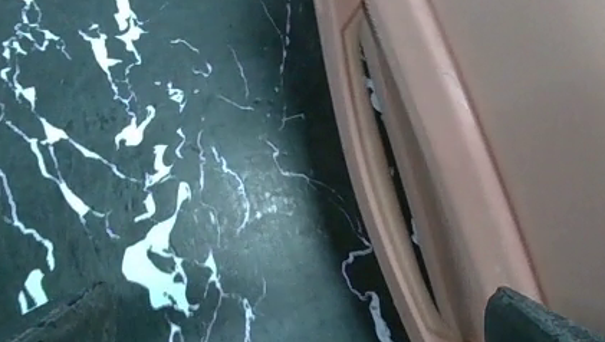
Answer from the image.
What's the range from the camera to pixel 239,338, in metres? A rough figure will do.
0.27 metres.

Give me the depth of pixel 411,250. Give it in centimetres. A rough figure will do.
23 centimetres.

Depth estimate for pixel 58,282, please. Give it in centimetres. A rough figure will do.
27 centimetres.

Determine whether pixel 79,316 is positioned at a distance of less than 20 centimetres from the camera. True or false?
True.

